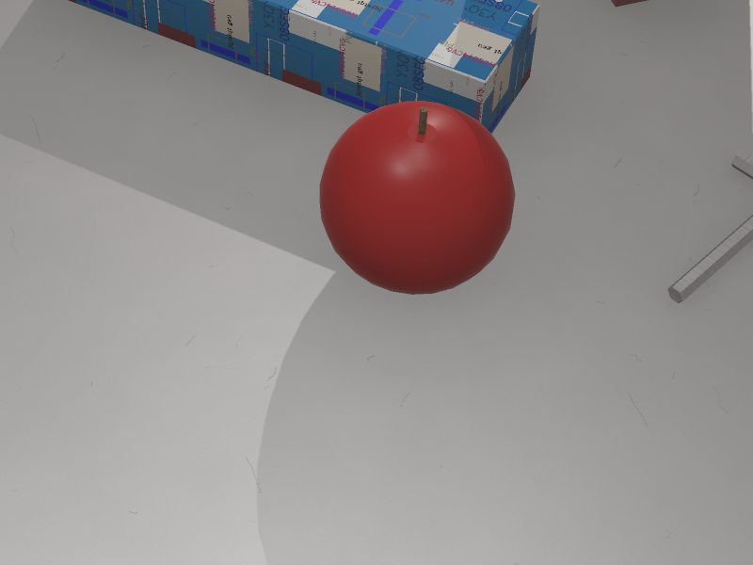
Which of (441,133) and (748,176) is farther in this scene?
(748,176)

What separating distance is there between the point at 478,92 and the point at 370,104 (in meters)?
0.049

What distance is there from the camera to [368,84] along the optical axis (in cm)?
59.9

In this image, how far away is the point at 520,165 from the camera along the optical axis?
0.596 m

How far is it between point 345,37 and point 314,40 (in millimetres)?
15

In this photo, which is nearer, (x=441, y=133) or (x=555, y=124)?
(x=441, y=133)

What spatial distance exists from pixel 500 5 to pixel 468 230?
11.8cm

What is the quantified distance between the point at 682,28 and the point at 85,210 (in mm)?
249

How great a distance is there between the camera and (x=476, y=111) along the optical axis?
0.582 m

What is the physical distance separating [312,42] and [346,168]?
9.2cm

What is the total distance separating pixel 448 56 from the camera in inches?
22.76

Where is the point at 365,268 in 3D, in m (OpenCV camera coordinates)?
(-0.004, -0.004, 0.528)

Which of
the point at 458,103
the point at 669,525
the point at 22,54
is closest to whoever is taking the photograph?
the point at 669,525

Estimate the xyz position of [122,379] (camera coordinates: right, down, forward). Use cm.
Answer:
(-8.2, 3.1, 52.7)

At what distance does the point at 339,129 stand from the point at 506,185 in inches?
3.87

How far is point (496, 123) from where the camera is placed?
606mm

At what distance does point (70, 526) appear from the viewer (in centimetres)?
49.0

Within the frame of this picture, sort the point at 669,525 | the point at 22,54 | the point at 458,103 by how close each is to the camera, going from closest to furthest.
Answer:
1. the point at 669,525
2. the point at 458,103
3. the point at 22,54

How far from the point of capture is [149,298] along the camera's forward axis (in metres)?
0.549

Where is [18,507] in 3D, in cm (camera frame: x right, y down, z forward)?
(-10.9, 6.8, 49.4)

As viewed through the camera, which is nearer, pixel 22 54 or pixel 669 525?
pixel 669 525

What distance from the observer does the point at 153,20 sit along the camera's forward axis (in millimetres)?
630

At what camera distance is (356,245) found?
0.523 metres
